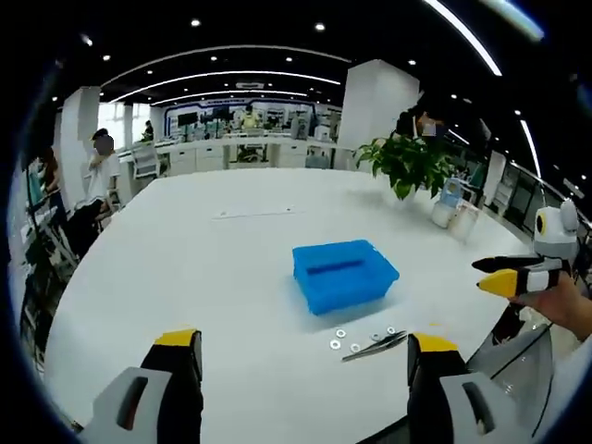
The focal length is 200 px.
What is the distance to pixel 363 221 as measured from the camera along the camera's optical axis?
616 mm

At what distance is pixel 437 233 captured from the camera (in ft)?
2.045

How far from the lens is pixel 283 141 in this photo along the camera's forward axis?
8.045ft

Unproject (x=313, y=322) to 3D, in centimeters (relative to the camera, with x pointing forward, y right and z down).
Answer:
(29.1, 1.2, 13.7)

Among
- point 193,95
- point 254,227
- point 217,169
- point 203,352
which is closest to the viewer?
point 203,352

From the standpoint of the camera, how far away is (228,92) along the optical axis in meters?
3.800

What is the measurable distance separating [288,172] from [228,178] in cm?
33.5

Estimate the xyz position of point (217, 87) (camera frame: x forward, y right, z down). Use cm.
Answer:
(361.4, -231.3, -392.4)

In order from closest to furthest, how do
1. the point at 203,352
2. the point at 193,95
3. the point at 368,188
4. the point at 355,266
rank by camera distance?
the point at 203,352 → the point at 355,266 → the point at 368,188 → the point at 193,95

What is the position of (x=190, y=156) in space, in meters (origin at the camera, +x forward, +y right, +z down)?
(2.102, -1.537, -1.060)

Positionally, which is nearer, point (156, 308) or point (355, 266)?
point (156, 308)

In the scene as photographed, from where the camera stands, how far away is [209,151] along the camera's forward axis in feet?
7.119

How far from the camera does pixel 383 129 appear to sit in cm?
251.1

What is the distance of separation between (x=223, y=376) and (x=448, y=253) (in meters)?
0.664

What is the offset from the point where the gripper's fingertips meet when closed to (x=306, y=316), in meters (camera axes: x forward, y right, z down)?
(0.184, -0.002, 0.072)

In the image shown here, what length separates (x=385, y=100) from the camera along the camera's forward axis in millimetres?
2248

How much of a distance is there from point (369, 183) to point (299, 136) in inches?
92.52

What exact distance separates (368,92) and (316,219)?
2.924 metres

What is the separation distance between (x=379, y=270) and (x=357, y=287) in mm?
104

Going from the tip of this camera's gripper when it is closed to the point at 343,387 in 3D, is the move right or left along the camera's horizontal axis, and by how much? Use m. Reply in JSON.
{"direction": "right", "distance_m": 0.047}

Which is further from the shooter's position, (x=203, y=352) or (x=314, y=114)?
(x=314, y=114)

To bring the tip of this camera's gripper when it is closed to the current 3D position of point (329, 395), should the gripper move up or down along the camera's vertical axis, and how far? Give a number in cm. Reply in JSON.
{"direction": "down", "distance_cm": 14.7}

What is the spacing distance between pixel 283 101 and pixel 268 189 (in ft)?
15.869

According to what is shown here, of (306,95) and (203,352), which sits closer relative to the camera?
(203,352)

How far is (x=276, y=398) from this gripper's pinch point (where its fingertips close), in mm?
163

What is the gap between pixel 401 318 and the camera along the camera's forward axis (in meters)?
0.303

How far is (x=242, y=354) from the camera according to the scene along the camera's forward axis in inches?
8.94
